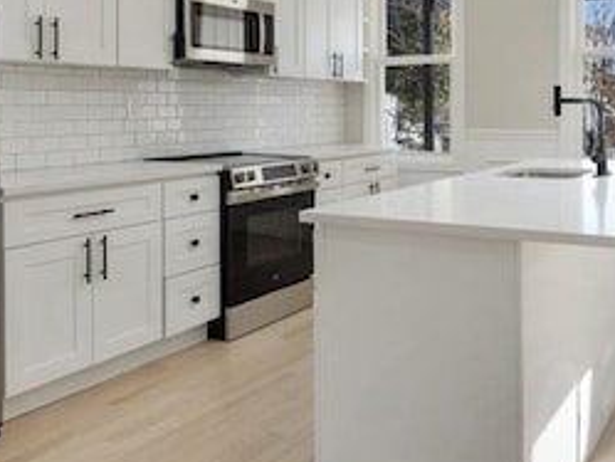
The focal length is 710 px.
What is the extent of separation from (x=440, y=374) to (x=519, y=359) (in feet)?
0.76

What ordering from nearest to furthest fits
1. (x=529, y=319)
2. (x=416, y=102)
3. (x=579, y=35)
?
(x=529, y=319)
(x=579, y=35)
(x=416, y=102)

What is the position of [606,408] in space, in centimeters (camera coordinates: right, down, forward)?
(112, 65, 264)

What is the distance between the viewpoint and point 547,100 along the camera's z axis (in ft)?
15.6

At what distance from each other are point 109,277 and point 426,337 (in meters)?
1.75

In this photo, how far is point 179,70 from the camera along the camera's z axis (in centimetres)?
418

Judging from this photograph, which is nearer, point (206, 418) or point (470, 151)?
point (206, 418)

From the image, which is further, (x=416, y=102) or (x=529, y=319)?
(x=416, y=102)

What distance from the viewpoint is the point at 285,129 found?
509cm

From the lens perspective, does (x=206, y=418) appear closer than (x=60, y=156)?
Yes

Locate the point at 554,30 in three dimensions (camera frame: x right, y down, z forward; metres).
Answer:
(1.74, -1.40, 4.62)

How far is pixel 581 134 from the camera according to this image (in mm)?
4680

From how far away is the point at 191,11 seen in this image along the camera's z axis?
12.3 feet

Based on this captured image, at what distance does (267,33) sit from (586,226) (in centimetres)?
301

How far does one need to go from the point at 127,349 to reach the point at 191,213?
0.67 meters

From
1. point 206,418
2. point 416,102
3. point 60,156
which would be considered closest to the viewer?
point 206,418

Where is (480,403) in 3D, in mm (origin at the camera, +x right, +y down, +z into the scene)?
(451, 429, 1845)

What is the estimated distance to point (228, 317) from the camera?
12.6 ft

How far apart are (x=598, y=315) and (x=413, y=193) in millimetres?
803

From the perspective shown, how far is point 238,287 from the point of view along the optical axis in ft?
12.7

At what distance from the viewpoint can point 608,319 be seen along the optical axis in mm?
2606

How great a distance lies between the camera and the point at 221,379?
3348mm

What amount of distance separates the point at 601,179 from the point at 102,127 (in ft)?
8.24
